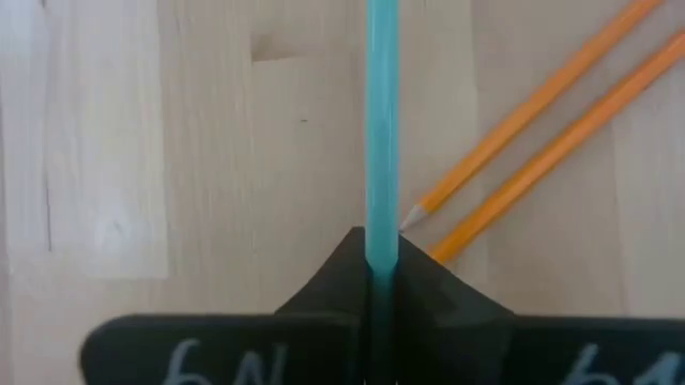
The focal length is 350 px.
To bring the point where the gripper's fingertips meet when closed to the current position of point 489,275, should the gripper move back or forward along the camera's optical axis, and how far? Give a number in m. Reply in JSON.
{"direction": "forward", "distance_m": 0.024}

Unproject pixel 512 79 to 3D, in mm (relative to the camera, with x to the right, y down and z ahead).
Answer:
(66, -44, 133)

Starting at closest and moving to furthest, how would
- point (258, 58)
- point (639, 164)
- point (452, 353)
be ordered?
point (452, 353) → point (639, 164) → point (258, 58)

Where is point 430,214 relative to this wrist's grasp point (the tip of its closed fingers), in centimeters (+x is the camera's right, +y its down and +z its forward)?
(2.5, -1.0, 2.9)

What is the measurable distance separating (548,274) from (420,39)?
0.342 feet

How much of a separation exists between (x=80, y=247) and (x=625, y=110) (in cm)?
24.2

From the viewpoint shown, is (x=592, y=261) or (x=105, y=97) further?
(x=105, y=97)

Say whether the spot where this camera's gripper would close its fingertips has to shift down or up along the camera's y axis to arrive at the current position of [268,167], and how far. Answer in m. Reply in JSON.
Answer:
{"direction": "up", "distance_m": 0.030}

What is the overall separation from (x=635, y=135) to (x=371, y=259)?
0.374ft

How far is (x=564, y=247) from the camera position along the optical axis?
0.421ft

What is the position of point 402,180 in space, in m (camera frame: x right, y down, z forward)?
(0.025, -0.005, 0.140)

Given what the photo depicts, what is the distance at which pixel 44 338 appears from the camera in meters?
0.171

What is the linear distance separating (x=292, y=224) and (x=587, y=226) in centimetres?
11.4

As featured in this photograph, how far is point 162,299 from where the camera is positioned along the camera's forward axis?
0.159 meters

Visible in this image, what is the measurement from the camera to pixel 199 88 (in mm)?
157

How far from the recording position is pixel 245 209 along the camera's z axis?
5.99 inches

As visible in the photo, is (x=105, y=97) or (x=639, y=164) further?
(x=105, y=97)

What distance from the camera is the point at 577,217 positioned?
5.03 inches

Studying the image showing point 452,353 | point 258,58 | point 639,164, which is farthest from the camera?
point 258,58

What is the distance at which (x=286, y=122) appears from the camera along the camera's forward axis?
149mm

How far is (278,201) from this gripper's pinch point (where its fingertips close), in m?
0.057

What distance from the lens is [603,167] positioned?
0.415 feet

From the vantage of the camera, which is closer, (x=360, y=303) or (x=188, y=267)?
(x=360, y=303)

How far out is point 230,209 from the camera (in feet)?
0.504

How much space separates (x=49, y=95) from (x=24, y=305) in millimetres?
107

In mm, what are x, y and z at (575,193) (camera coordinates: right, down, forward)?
(87, 0, 128)

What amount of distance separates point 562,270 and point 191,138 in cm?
16.3
